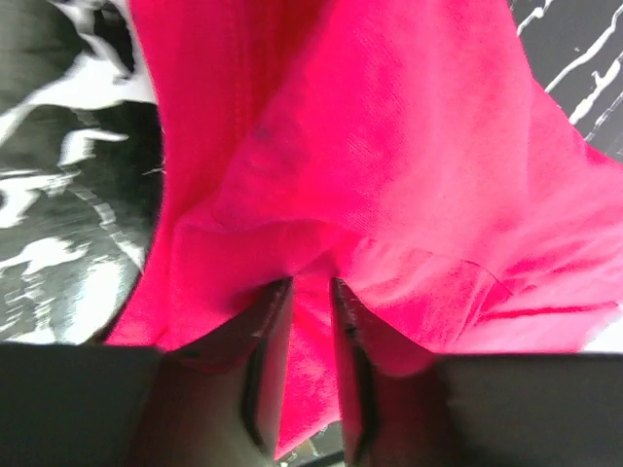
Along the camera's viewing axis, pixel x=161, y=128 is 4 in out.
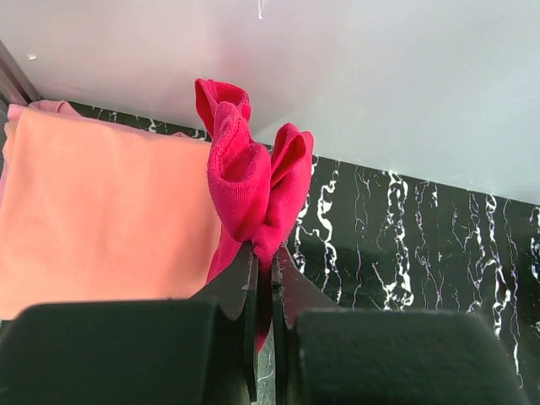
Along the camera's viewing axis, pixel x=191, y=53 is 12 in out.
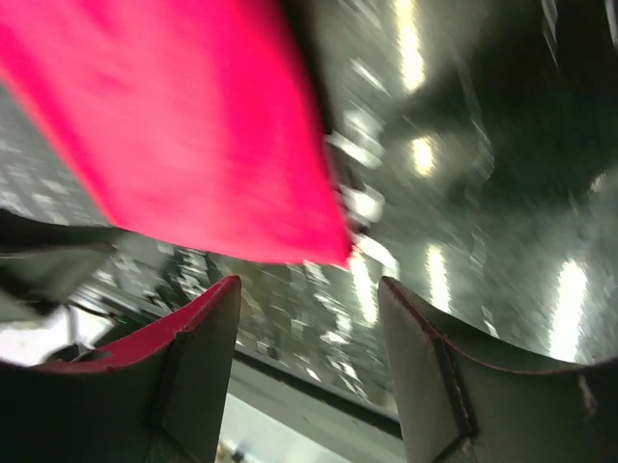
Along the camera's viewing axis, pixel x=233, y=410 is 24 in out.
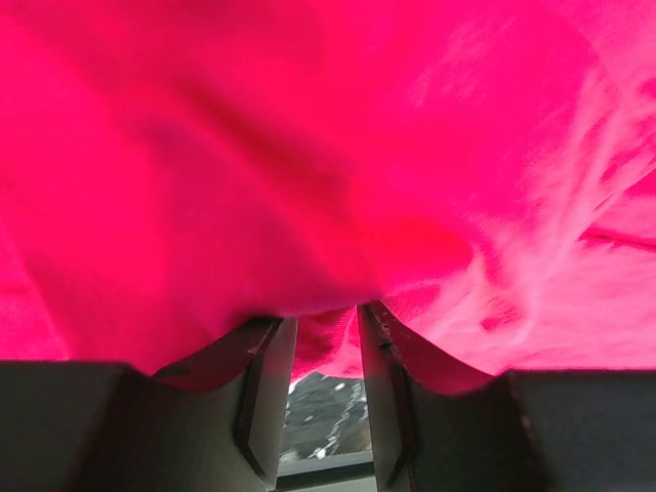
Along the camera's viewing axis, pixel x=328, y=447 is 10 in out.
